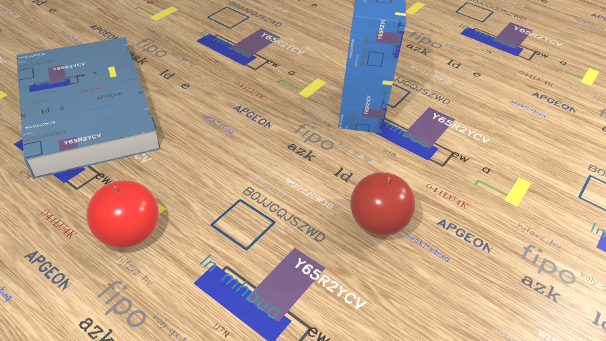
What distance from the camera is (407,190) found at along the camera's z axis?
576mm

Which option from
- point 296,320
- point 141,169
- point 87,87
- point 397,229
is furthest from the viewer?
point 87,87

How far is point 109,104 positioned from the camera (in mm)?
693

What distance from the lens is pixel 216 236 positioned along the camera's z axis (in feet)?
1.953

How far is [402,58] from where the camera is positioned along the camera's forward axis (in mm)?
871

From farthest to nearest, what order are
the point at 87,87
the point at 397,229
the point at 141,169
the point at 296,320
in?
the point at 87,87 > the point at 141,169 > the point at 397,229 > the point at 296,320

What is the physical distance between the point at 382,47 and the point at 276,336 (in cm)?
36.3

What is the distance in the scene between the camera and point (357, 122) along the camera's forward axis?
0.726m

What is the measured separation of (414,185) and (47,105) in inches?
19.66

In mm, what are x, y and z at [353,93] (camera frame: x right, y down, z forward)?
(68, -104, 690)

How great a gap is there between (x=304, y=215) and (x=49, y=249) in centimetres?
29.0

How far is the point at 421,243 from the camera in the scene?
604 millimetres

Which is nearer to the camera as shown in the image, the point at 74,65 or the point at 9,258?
the point at 9,258

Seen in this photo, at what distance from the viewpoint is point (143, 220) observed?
1.783 ft

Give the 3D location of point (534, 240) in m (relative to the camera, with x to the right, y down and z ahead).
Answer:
(0.279, 0.084, 0.616)

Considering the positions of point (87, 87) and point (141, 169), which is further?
point (87, 87)

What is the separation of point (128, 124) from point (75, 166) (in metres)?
0.085

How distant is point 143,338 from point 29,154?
0.279 meters

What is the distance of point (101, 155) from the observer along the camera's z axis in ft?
2.165

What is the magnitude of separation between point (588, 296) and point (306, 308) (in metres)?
0.313

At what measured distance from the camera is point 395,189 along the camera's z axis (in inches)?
22.40

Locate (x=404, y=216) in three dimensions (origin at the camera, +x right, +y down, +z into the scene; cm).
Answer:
(11.3, 5.1, 56.8)
